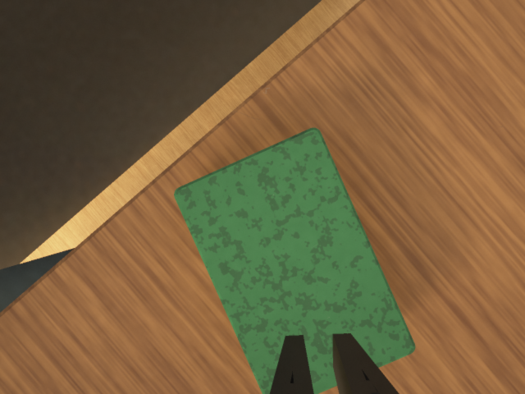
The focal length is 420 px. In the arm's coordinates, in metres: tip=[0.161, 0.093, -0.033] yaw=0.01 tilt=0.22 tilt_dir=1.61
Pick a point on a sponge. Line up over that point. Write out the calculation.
Sponge: at (292, 258)
Spot straight below the gripper: (300, 290)
Error right in the image ≈ -0.002 m
Error up in the image ≈ 0.012 m
Image right, in the arm's axes = (cos(yaw), sin(yaw)) = (cos(0.01), sin(0.01)) = (1.000, 0.010)
Image up, in the arm's axes = (-sin(yaw), cos(yaw)) = (-0.010, 1.000)
Move = error right · image right + error up · image up = -0.002 · (1.000, 0.010) + 0.012 · (-0.010, 1.000) = (-0.002, 0.012) m
New position = tip + move = (0.161, 0.093) + (-0.002, 0.012) = (0.159, 0.105) m
Distance to move = √((-0.002)² + 0.012²) = 0.012 m
Already lined up (within 0.02 m)? 0.012 < 0.02, so yes
